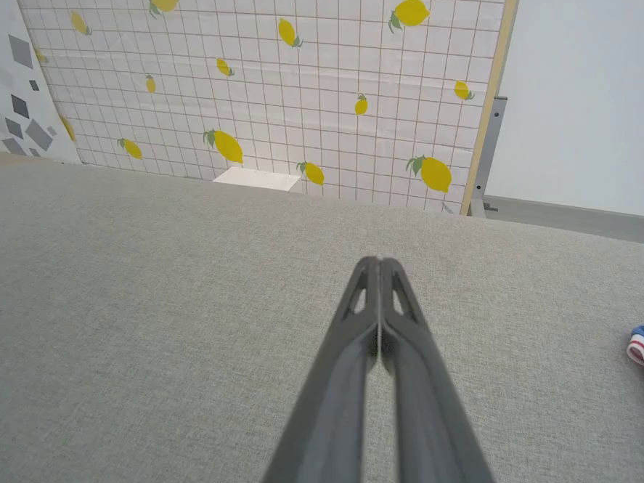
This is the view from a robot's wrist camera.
Query: which is deeper the spot at (189, 205) or the spot at (73, 181)
Reply in plain English.
Result: The spot at (73, 181), I'd say.
Query: Say which is nearer to the lens: the spot at (311, 187) or the spot at (129, 158). Reply in plain English.
Result: The spot at (311, 187) is closer to the camera.
Query: distance the spot at (517, 197) and the spot at (129, 158)
(Unit: meters) Reply in plain English.
Result: Straight line: 1.231m.
Query: What's the distance from my viewpoint to the spot at (255, 72), in meters? Reply in plain English.
Result: Somewhere near 0.914m.
Query: Tell me which of the spot at (416, 94) and the spot at (517, 197) sits nearer to the lens. Reply in plain English.
Result: It's the spot at (416, 94).
Query: From the spot at (73, 181), how far is the spot at (255, 72), in meters? Reply in plain English.
Result: ~0.539m
Query: I'd like to know the distance between the spot at (189, 205) and the spot at (311, 187). (Unit: meters) Reply in plain English.
Result: Approximately 0.602m.
